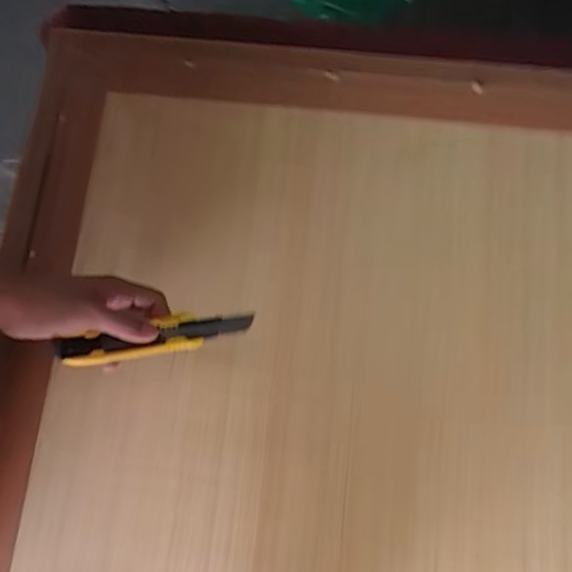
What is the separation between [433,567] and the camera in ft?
1.70

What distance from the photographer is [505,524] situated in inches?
20.98

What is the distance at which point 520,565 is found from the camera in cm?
52.2

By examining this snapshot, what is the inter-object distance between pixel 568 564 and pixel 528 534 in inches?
1.68

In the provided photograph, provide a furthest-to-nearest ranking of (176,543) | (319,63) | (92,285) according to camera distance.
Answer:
(319,63), (176,543), (92,285)

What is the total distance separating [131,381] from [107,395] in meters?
0.03

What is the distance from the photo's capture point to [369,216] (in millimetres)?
618

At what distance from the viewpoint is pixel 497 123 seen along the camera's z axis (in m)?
0.64

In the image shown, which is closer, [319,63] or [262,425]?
[262,425]

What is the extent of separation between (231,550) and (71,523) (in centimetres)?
14.8

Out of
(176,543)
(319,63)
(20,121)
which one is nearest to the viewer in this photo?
(176,543)

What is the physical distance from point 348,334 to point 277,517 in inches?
7.49

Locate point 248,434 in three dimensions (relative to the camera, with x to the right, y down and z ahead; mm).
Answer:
(-36, 146, 537)

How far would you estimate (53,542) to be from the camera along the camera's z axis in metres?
0.50

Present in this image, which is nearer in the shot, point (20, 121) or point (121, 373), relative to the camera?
point (121, 373)

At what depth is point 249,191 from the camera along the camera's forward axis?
628 millimetres

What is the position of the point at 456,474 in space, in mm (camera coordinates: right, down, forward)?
(170, 187, 542)

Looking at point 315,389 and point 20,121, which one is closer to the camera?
point 315,389

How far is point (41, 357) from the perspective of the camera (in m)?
0.54

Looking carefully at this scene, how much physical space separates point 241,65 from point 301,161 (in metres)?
0.13

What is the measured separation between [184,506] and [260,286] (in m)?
0.24

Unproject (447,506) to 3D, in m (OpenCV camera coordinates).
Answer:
(0.159, 0.217, 0.535)

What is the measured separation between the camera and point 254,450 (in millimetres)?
535
